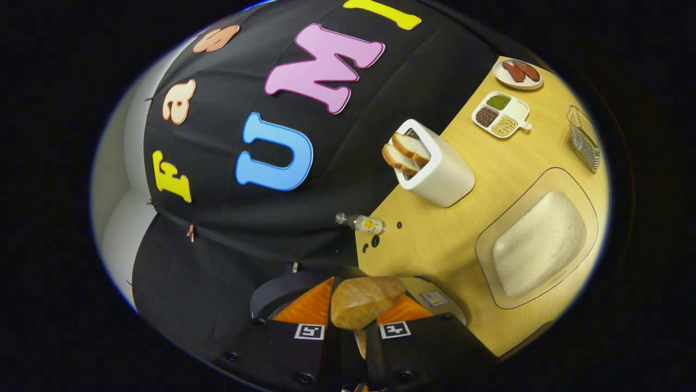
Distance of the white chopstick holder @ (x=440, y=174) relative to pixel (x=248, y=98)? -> Around 62.7 cm.
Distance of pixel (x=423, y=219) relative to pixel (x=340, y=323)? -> Around 48.0 cm.
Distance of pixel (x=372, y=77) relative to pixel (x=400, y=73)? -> Around 10.1 cm.
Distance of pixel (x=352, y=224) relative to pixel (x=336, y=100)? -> Around 46.9 cm.
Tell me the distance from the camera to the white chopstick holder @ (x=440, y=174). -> Around 30.3 cm.
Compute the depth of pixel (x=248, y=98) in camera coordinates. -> Around 41.9 cm.
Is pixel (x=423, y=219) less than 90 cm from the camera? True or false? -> True.
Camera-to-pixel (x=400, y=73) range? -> Around 41.5 cm.
